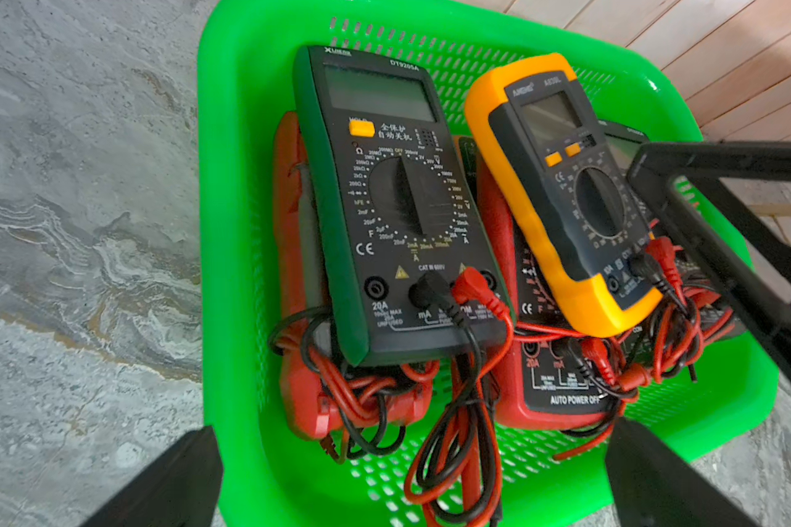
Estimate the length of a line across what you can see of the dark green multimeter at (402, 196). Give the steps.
True span ≈ 7.8 cm
Edges: (318, 212), (467, 185)
Span in pixels = √((467 - 318)² + (212 - 185)²) = 151 px
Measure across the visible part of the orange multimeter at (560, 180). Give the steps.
True span ≈ 13.6 cm
Edges: (505, 66), (631, 327)
Span in pixels = √((631 - 505)² + (327 - 66)²) = 290 px
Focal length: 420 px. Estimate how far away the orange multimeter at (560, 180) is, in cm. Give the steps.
Depth = focal length · true span / span in pixels = 420 · 13.6 / 290 = 19.7 cm
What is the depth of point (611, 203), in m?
0.215
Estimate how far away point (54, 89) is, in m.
0.234
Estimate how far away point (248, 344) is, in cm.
15.2
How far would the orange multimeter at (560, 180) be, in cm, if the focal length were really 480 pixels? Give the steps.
Depth = focal length · true span / span in pixels = 480 · 13.6 / 290 = 22.5 cm
